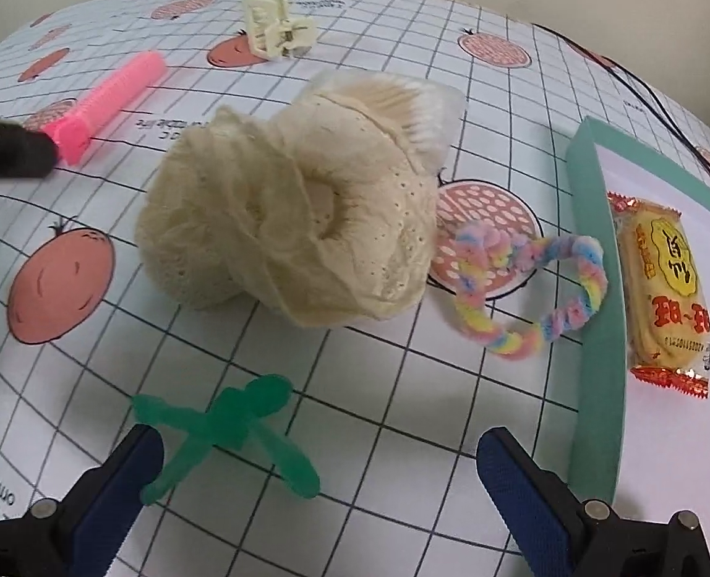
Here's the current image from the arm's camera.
What is the distance between the camera and pixel x=616, y=279?
a: 4.8 inches
b: 2.7 inches
c: 8.5 inches
a

What's the distance to pixel x=77, y=511 from the camera position?
a: 4.4 inches
b: 1.0 inches
c: 2.1 inches
d: 9.2 inches
c

Report the point-to-point distance between pixel x=122, y=283 and pixel x=77, y=511.
a: 4.4 inches
b: 7.6 inches
a

How do pixel x=204, y=409 and pixel x=543, y=174 compare, which is closer to the camera?
a: pixel x=543, y=174
b: pixel x=204, y=409
b

how far apart pixel x=223, y=80 and pixel x=616, y=279
a: 9.8 inches
b: 5.4 inches
a

Q: distance between pixel x=204, y=409 and pixel x=543, y=174?
a: 4.0 inches
b: 8.0 inches
c: 31.4 inches
d: 15.9 inches
b

I want to know how far pixel x=223, y=80 is from the camera.
a: 8.6 inches
b: 4.5 inches
a

